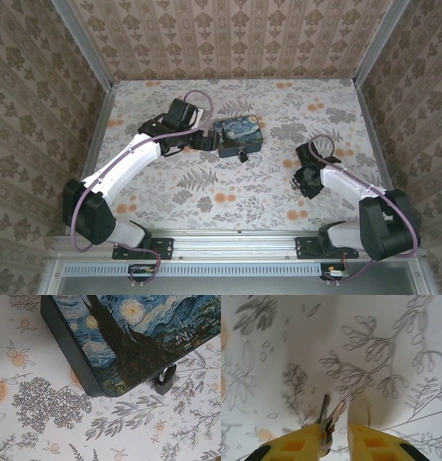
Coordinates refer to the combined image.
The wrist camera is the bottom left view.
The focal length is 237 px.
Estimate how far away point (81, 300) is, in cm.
20.2
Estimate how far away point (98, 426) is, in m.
0.270
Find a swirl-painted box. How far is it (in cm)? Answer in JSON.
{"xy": [140, 308], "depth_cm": 21.5}
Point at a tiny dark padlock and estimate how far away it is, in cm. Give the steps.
Position in the image: (166, 380)
Edge pixels: (156, 390), (176, 370)
Size in pixels = √((176 - 156)² + (390 - 370)²) = 28 px
Physical size ≈ 3.1 cm
Depth = focal length × physical size / size in pixels = 237 × 3.1 / 28 = 26.2 cm
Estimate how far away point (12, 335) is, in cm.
25.9
